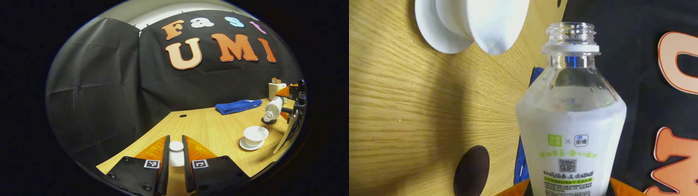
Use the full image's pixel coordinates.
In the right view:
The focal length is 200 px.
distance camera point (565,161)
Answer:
The depth is 8.8 cm.
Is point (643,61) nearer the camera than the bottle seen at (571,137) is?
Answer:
No
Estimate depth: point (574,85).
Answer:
Its depth is about 9.0 cm.
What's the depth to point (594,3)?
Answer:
Maybe 64.5 cm.
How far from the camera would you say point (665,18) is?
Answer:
It's about 56.2 cm away.
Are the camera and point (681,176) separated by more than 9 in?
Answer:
Yes
